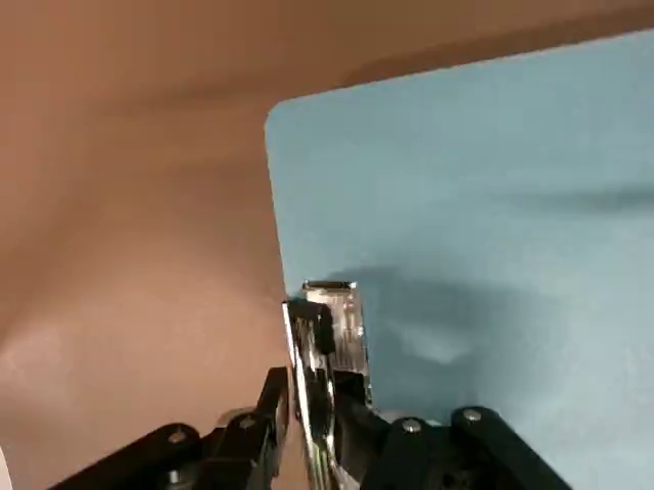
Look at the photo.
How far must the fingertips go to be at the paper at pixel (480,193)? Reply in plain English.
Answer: Right now, the paper at pixel (480,193) is 96 mm from the gripper tips.
